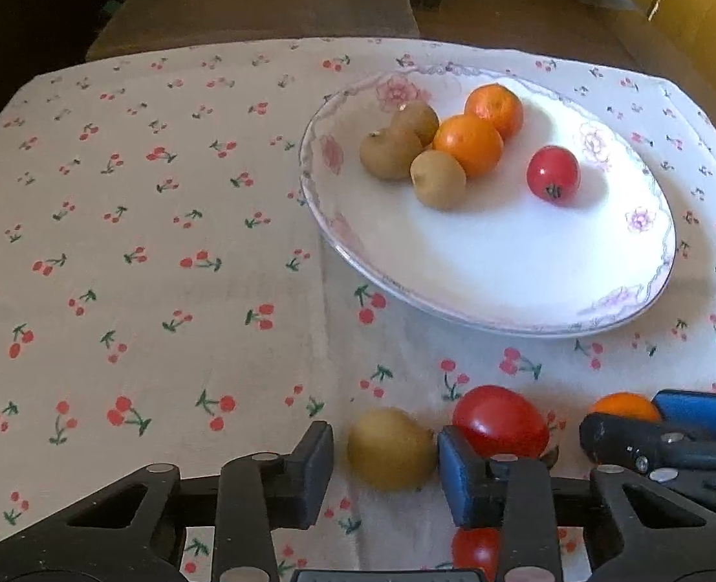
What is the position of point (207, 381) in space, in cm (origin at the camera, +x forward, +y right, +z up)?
(18.2, -6.0, -3.5)

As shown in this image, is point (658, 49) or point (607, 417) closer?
point (607, 417)

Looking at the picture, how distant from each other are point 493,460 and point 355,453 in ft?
0.178

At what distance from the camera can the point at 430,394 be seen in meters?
0.187

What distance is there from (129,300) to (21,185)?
129 millimetres

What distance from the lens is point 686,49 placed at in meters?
0.724

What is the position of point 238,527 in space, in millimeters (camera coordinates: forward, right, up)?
(73, -21, -39)

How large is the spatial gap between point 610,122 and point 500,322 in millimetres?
234

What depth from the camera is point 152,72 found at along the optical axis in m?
0.306

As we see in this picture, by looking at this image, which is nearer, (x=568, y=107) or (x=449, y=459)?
(x=449, y=459)

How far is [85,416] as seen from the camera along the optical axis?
16.7 cm

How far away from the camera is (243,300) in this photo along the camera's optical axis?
0.204m

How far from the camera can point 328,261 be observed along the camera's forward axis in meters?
0.218

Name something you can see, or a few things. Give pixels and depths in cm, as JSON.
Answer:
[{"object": "brown fruit", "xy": [391, 448], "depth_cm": 14.3}, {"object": "dark wooden stool", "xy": [261, 10], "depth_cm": 36.2}, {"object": "white flowered plate", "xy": [617, 308], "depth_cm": 17.7}, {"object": "orange", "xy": [624, 404], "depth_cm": 15.6}, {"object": "red tomato", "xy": [499, 420], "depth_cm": 14.6}]

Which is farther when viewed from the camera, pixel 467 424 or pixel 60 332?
pixel 60 332

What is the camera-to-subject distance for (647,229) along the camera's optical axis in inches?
8.32

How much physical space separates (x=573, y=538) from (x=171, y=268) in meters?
0.205

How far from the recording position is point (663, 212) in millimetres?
208
